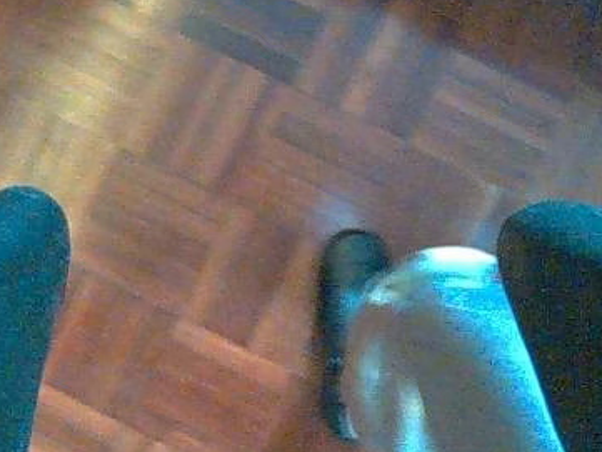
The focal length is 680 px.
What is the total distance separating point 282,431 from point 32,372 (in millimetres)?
625

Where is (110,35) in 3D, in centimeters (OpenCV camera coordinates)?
(-18.4, -18.4, 63.9)

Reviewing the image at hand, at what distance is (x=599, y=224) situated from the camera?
0.089m

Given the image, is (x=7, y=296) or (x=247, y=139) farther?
(x=247, y=139)

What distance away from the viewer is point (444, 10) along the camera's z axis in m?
0.653

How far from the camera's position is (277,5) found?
0.646 m

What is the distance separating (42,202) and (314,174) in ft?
1.886

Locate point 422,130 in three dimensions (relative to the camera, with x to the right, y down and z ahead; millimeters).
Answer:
(116, -92, 665)

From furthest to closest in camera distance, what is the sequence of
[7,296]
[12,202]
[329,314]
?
1. [329,314]
2. [12,202]
3. [7,296]

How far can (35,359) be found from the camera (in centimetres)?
8.0

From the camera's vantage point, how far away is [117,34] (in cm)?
64.0

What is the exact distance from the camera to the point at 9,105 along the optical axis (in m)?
0.635

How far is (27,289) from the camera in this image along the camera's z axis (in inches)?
3.04

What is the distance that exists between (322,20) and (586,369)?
0.603 metres

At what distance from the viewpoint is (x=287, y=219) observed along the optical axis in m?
0.665

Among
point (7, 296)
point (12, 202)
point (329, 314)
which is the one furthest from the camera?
point (329, 314)

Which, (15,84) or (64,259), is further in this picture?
(15,84)

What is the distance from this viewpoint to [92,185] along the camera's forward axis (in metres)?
0.648

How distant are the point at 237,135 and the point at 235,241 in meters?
0.102

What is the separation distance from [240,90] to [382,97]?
13.6 centimetres

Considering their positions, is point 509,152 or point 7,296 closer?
point 7,296

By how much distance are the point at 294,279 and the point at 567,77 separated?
12.83 inches

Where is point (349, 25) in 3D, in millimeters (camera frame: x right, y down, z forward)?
(46, -192, 651)
